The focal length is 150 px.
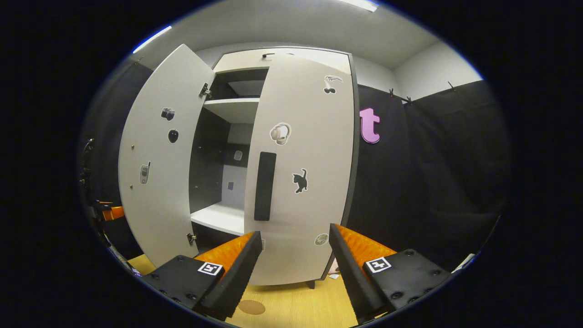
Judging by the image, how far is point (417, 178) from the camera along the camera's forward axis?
765 millimetres

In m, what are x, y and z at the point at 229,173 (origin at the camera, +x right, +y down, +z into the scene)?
(-0.321, 0.036, 0.702)

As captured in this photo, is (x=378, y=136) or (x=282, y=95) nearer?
(x=282, y=95)

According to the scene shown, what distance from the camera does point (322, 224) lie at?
35.0 cm

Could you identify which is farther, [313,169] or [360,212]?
[360,212]

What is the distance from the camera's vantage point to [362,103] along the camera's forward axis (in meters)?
0.886

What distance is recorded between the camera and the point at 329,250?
356 millimetres

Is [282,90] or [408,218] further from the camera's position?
[408,218]

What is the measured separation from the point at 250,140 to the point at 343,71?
0.549m

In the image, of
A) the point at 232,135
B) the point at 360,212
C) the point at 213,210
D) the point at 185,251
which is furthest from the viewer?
the point at 360,212

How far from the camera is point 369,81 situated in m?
1.262

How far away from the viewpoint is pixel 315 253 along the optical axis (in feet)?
1.155

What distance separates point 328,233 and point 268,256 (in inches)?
7.40

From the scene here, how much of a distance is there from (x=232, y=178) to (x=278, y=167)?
1.507ft

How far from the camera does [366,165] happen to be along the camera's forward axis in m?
0.870

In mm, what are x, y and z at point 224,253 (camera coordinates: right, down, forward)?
(-54, 77, 87)

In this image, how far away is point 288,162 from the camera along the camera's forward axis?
1.121ft

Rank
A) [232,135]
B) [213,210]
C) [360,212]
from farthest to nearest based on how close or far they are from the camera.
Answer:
[360,212]
[232,135]
[213,210]

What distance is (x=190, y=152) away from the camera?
1.281ft

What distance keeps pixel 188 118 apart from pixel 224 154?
367mm

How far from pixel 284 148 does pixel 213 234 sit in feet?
1.905

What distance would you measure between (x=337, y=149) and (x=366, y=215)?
0.772m

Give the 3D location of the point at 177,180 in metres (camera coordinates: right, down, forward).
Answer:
(-0.345, 0.044, 0.339)
